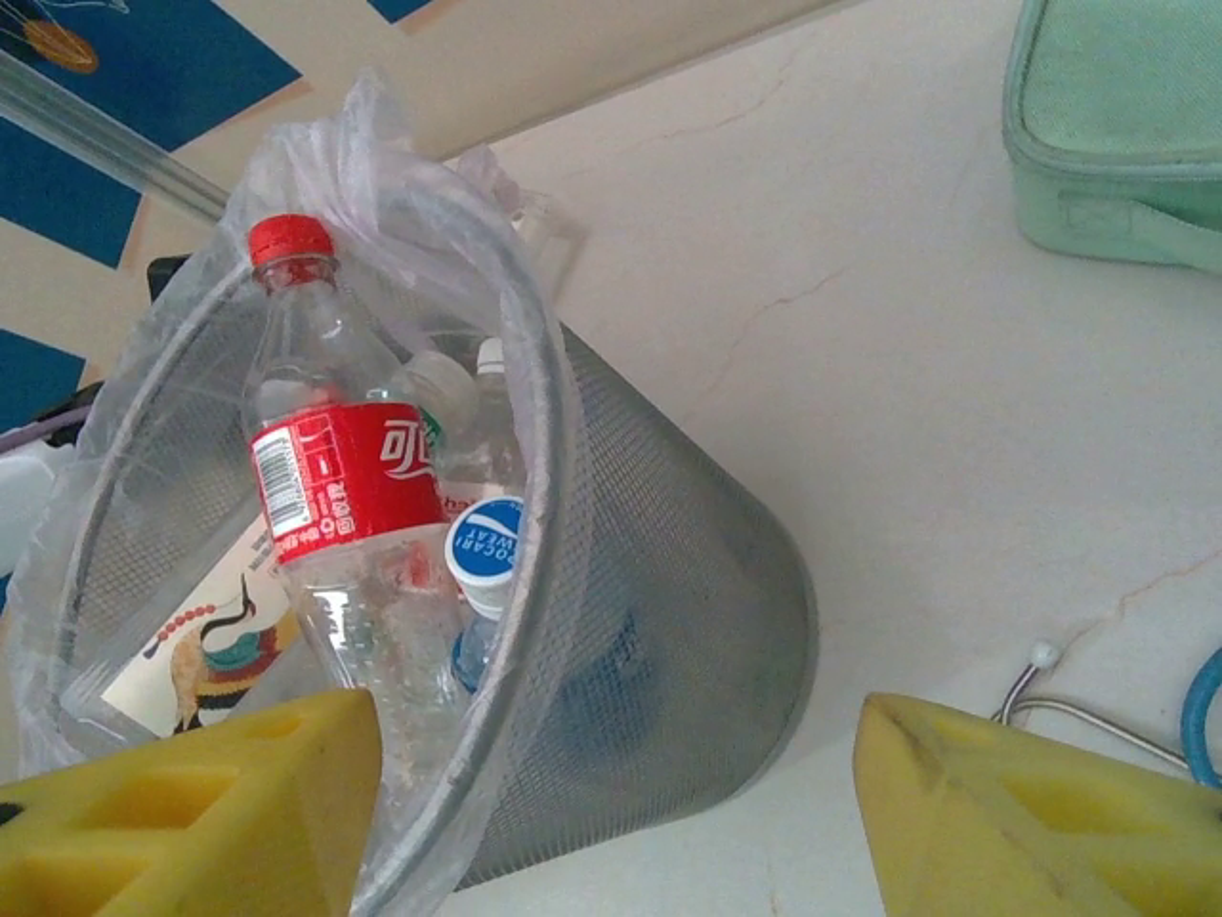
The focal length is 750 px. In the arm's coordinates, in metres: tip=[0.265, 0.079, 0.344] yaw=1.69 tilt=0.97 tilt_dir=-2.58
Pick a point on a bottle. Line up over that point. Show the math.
Bottle: at (333, 415)
Where the gripper would land: (982, 748)
Offset right in the image ≈ -0.148 m
Offset up in the image ≈ 0.101 m
Image right, in the arm's axes = (cos(yaw), sin(yaw)) = (cos(1.69), sin(1.69)) = (-0.119, 0.993)
Image up, in the arm's axes = (-sin(yaw), cos(yaw)) = (-0.993, -0.119)
Move = offset right · image right + offset up · image up = -0.148 · (-0.119, 0.993) + 0.101 · (-0.993, -0.119) = (-0.083, -0.159) m
Target = tip + move = (0.265, 0.079) + (-0.083, -0.159) = (0.182, -0.080) m
Distance to move = √((-0.083)² + (-0.159)²) = 0.179 m
Lined up before the move (within 0.02 m)? 0.179 ≥ 0.02, so no
